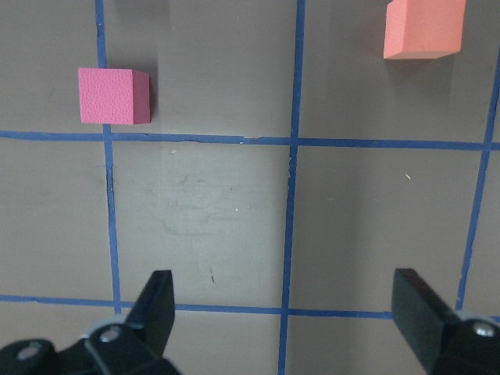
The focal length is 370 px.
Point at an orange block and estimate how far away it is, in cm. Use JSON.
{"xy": [423, 27], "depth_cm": 37.2}
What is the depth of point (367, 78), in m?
0.44
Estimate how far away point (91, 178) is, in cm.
48.3
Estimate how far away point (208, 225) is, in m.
0.49
